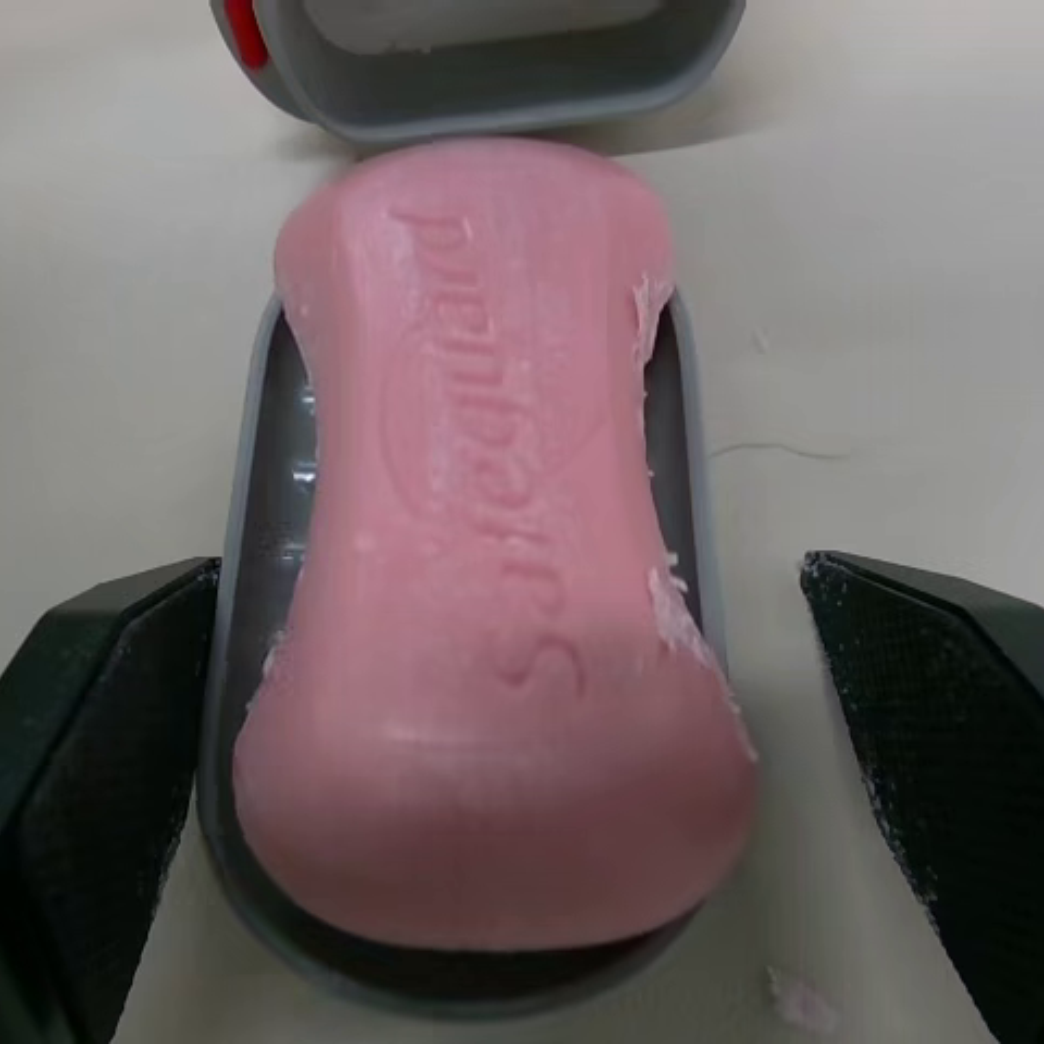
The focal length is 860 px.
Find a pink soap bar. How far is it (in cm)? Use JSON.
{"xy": [488, 566], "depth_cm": 7.2}
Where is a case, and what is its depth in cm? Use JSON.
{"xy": [686, 436], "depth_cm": 10.2}
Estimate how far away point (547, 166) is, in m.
0.10
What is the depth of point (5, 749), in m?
0.06
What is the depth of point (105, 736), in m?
0.07
